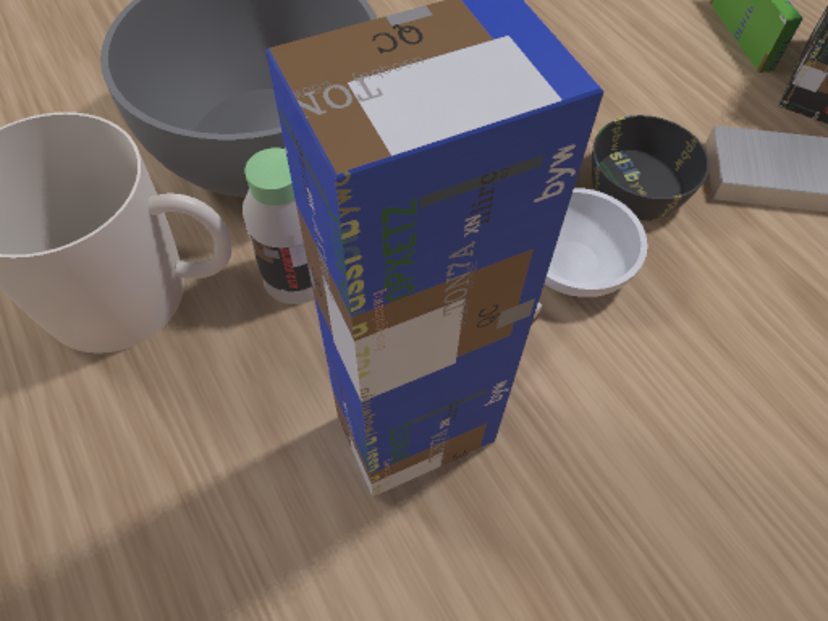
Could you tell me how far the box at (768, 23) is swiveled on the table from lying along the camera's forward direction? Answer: Approximately 13 deg
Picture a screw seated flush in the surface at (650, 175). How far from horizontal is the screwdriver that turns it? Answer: Approximately 90 deg
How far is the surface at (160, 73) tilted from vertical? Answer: Approximately 21 deg
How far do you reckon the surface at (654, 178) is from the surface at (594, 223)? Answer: Approximately 2.8 inches
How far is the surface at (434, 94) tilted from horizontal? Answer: Approximately 0 deg
